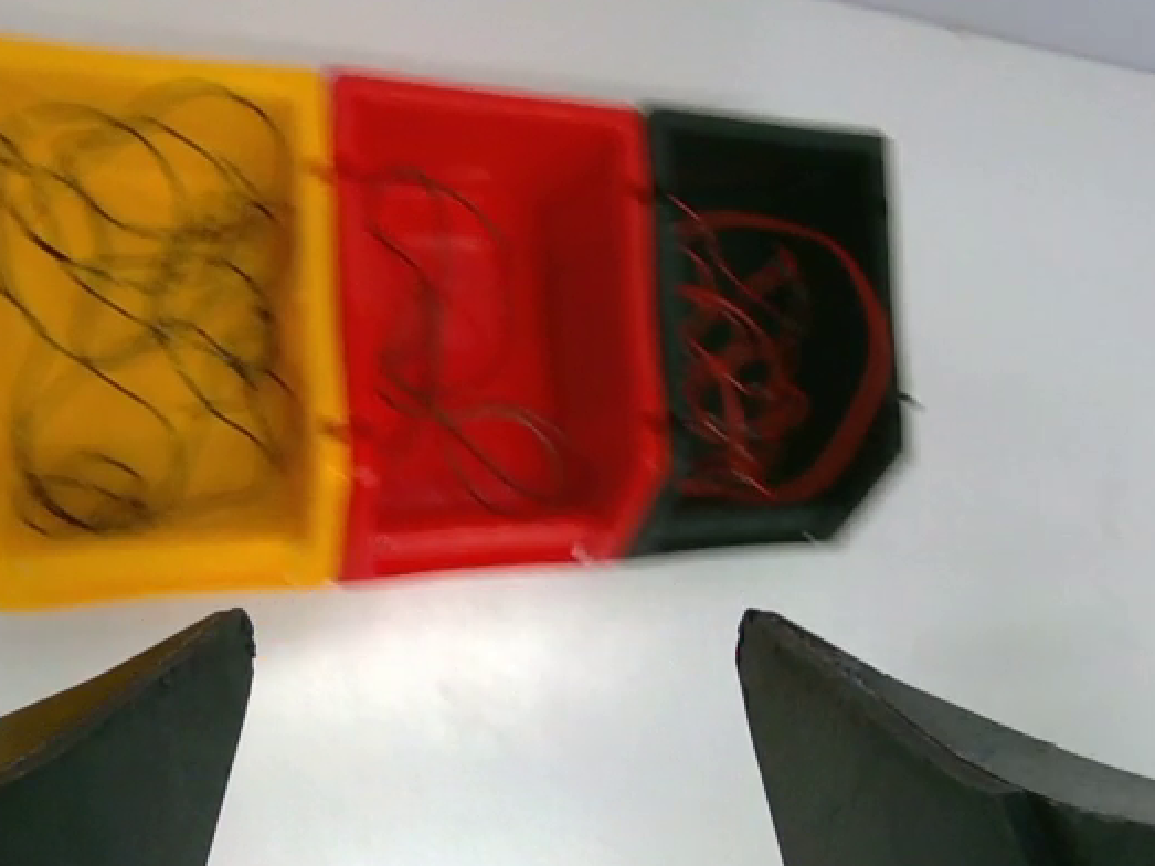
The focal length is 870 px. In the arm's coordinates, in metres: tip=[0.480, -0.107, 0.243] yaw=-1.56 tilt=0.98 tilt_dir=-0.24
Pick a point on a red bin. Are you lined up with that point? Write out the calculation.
Red bin: at (486, 548)
Spot straight below the gripper: (314, 593)
Offset right in the picture ≈ 0.062 m
Offset up in the picture ≈ 0.018 m
Picture right, in the arm's axes = (cos(yaw), sin(yaw)) = (cos(-1.56), sin(-1.56)) = (0.011, -1.000)
Picture up, in the arm's axes = (-sin(yaw), cos(yaw)) = (1.000, 0.011)
Move = offset right · picture right + offset up · picture up = 0.062 · (0.011, -1.000) + 0.018 · (1.000, 0.011) = (0.019, -0.062) m
Target = tip + move = (0.480, -0.107) + (0.019, -0.062) = (0.499, -0.169) m
Length of the move = √(0.019² + (-0.062)²) = 0.065 m
Lined up (within 0.02 m)? 0.065 ≥ 0.02, so no
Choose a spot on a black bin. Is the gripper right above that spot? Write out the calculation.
Black bin: at (763, 518)
Spot straight below the gripper: (314, 593)
Offset right in the picture ≈ 0.191 m
Offset up in the picture ≈ 0.032 m
Picture right, in the arm's axes = (cos(yaw), sin(yaw)) = (cos(-1.56), sin(-1.56)) = (0.011, -1.000)
Picture up, in the arm's axes = (-sin(yaw), cos(yaw)) = (1.000, 0.011)
Move = offset right · picture right + offset up · picture up = 0.191 · (0.011, -1.000) + 0.032 · (1.000, 0.011) = (0.034, -0.191) m
Target = tip + move = (0.480, -0.107) + (0.034, -0.191) = (0.514, -0.298) m
Length of the move = √(0.034² + (-0.191)²) = 0.194 m
Lined up (within 0.02 m)? 0.194 ≥ 0.02, so no
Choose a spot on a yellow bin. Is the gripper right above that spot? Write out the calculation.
Yellow bin: at (124, 564)
Spot straight below the gripper: (314, 593)
Offset right in the picture ≈ -0.071 m
Offset up in the picture ≈ 0.012 m
Picture right, in the arm's axes = (cos(yaw), sin(yaw)) = (cos(-1.56), sin(-1.56)) = (0.011, -1.000)
Picture up, in the arm's axes = (-sin(yaw), cos(yaw)) = (1.000, 0.011)
Move = offset right · picture right + offset up · picture up = -0.071 · (0.011, -1.000) + 0.012 · (1.000, 0.011) = (0.011, 0.071) m
Target = tip + move = (0.480, -0.107) + (0.011, 0.071) = (0.491, -0.036) m
Length of the move = √(0.011² + 0.071²) = 0.072 m
Lined up (within 0.02 m)? 0.072 ≥ 0.02, so no
